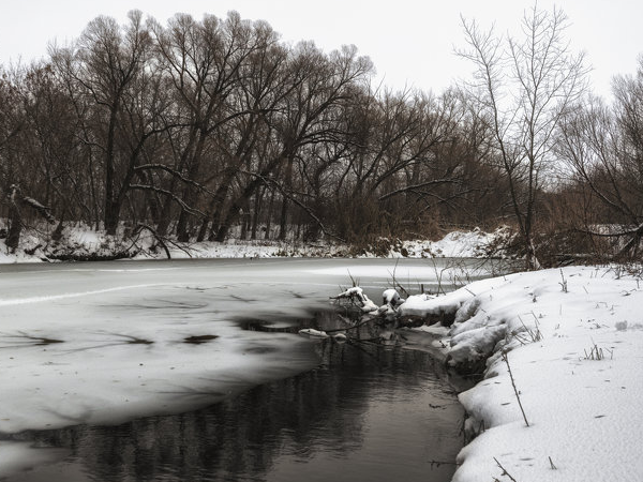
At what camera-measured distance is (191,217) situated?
103 ft

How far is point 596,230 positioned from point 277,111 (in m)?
19.6

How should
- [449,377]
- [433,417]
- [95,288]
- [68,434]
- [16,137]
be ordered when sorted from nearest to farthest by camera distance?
1. [68,434]
2. [433,417]
3. [449,377]
4. [95,288]
5. [16,137]

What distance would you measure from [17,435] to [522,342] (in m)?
4.83

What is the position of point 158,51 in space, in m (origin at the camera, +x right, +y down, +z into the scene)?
(-7.30, -8.33, 29.36)

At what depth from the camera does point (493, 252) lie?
1898 centimetres

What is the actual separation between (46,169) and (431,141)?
19.3m

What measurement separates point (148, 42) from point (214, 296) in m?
18.5

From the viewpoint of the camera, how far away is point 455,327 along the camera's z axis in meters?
10.5

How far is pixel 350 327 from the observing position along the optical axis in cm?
1156

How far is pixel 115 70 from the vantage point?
27913 millimetres

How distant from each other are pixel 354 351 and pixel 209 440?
462 centimetres

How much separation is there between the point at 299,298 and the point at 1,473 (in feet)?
35.6

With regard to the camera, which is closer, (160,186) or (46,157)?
(46,157)

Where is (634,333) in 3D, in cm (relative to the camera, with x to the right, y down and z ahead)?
(265, 81, 598)

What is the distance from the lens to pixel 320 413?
6224mm

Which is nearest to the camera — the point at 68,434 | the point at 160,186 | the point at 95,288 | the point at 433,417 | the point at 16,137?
the point at 68,434

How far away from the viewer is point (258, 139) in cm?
3221

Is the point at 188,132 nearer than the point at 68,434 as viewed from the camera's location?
No

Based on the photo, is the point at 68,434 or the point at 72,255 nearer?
the point at 68,434

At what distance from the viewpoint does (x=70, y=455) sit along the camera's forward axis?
4.60 metres

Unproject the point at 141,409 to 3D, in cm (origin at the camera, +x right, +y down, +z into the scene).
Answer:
(-163, 152, 572)

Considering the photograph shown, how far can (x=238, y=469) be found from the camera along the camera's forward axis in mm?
4655
